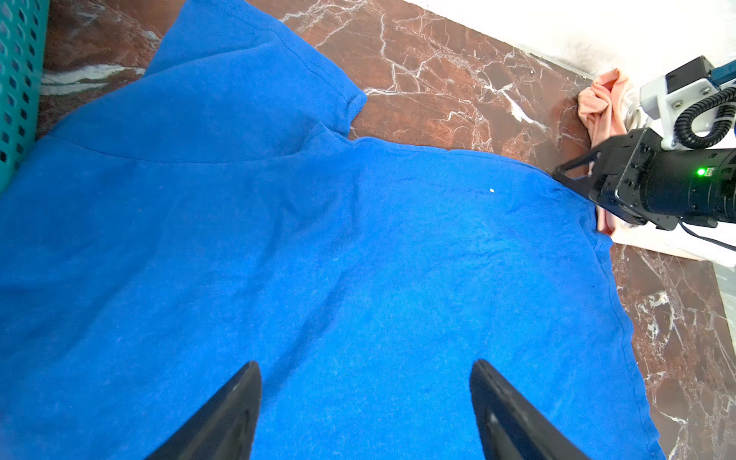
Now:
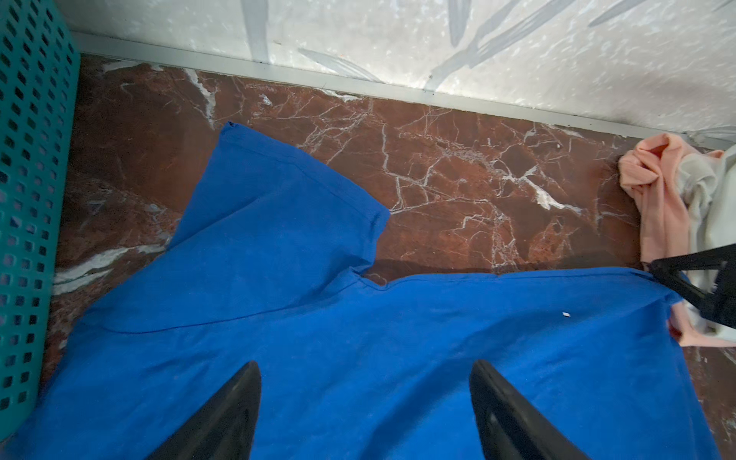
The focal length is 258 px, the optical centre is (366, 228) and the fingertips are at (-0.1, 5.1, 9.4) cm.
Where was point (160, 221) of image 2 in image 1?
[156, 49]
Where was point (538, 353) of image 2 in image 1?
[488, 229]
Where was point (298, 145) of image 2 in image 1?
[297, 13]
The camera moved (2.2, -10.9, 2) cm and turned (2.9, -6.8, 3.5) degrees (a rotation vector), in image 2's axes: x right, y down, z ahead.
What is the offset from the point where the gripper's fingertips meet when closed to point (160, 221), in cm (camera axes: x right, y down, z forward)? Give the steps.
Match in image 1: (156, 49)
Lens distortion: small, but non-square pixels can throw off triangulation
Estimated depth ≈ 21.5 cm
Right of the camera = (x - centre x) × depth / focal length = (160 - 366) × 21.5 / 258 = -17.2 cm
Down from the camera = (y - centre y) × depth / focal length = (221 - 228) × 21.5 / 258 = -0.6 cm
Offset = (right, down, depth) - fingertips = (-17.2, -0.6, 21.5) - (-0.1, 5.1, 9.4) = (-17.1, -5.7, 12.1) cm
Between the fingers? no
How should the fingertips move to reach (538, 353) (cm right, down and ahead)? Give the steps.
Match in image 1: (488, 229)
Lens distortion: small
Corrected for the turn = (488, 229) rotated by (-2.9, 6.8, -3.5) degrees = (528, 234)
Shift in y = 234 - 353 = -119 px
Pixels from centre = 234 - 228 = 6 px
Depth = (focal length × move down - pixels from centre × move ahead) / shift = (258 × (-10.9) - 6 × 2) / (-119) = (-2812.2 - 12) / (-119) = -2824.2 / (-119) = 23.7 cm
Right of the camera ≈ 15.9 cm
Down from the camera ≈ 10.7 cm
Offset = (right, down, depth) - fingertips = (15.9, 10.7, 23.7) - (-0.1, 5.1, 9.4) = (16.0, 5.6, 14.3) cm
Between the fingers? no
